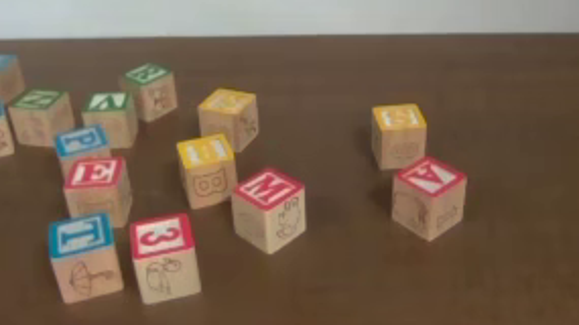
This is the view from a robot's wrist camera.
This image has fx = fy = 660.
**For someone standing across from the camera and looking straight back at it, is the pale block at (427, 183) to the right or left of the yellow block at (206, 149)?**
left

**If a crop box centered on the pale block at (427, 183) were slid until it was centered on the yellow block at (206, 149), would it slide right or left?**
left

